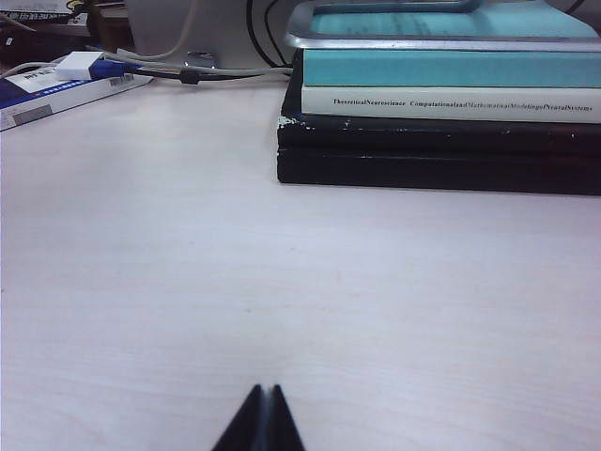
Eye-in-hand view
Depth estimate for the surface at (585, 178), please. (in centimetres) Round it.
35 cm

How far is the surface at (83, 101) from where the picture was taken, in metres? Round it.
0.50 m

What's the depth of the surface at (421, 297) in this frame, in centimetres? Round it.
27 cm

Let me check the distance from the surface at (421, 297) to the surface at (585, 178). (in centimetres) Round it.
19 cm

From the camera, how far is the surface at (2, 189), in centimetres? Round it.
36 cm

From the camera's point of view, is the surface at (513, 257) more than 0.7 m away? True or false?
false

